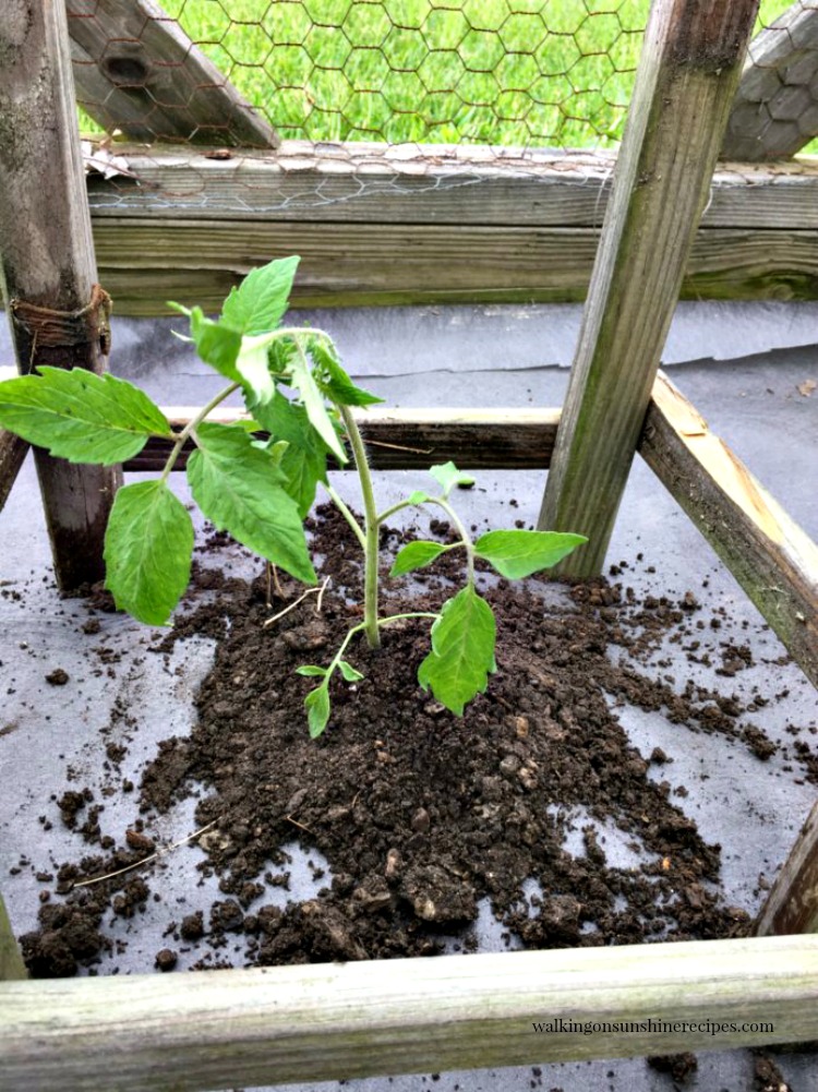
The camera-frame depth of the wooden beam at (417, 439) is 894 millimetres.
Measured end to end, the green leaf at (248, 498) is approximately 82 millimetres.
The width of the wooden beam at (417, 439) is 39 millimetres.
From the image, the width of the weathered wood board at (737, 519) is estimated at 42 millimetres.
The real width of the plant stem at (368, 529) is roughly 8 millimetres.
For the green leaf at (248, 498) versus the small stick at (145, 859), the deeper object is the small stick.
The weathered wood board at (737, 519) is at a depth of 760 millimetres.
